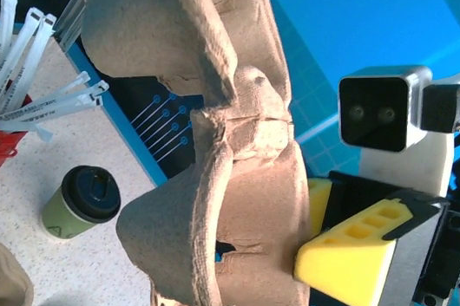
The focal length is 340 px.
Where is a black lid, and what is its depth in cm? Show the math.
Location: (89, 187)
Edges: (62, 194), (119, 194)
Size in pixels = 119 - 62 = 57 px
Physical size ≈ 7.9 cm
Distance = focal length · physical size / size in pixels = 340 · 7.9 / 57 = 47.1 cm
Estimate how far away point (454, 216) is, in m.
0.172
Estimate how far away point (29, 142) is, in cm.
56.9
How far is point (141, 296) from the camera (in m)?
0.598
